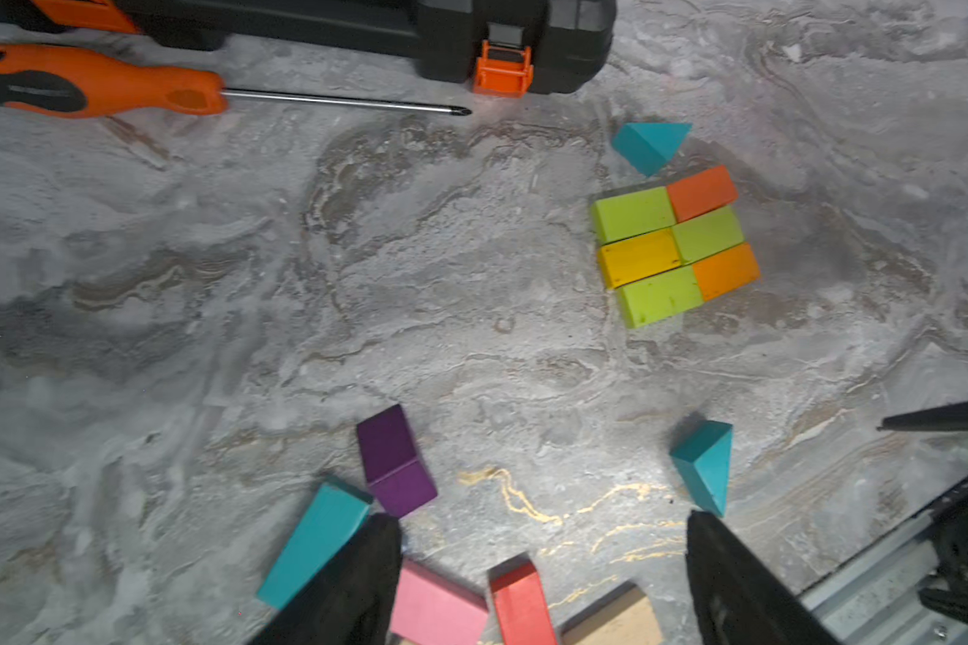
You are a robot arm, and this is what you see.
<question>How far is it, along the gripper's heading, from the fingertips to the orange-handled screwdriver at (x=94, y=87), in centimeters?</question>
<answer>That'd be 18.3 centimeters.</answer>
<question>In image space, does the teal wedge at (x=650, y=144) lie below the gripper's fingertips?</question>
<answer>No.</answer>
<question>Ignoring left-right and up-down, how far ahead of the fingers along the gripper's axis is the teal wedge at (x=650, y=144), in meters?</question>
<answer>About 0.253 meters along the axis.</answer>
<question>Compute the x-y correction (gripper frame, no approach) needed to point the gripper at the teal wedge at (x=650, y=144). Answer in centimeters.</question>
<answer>It's 7.6 centimeters to the right and 5.0 centimeters up in the gripper's frame.</answer>
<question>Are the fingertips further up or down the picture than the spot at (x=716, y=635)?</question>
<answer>In the picture, the fingertips appear further up.</answer>
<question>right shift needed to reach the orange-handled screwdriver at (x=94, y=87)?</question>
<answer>no</answer>
